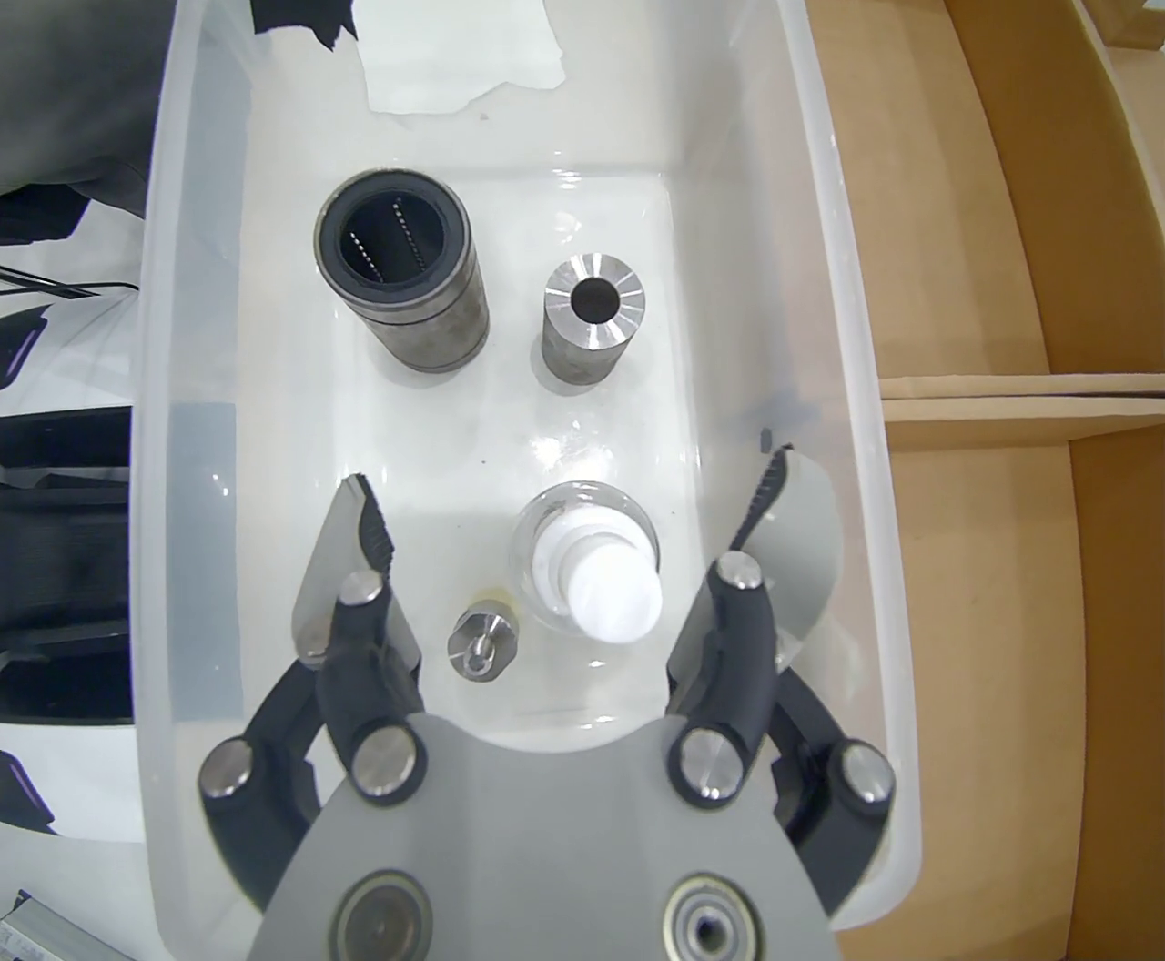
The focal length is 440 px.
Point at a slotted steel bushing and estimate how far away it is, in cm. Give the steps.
Location: (589, 319)
Endpoints: (543, 317), (641, 321)
Size in pixels = √((641 − 543)² + (321 − 317)²) = 98 px
True size ≈ 3.6 cm
Depth = focal length × true size ÷ size in pixels = 440 × 3.6 ÷ 98 = 16.2 cm
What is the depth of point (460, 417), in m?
0.20
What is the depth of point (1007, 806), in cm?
20.1
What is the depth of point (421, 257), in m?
0.18
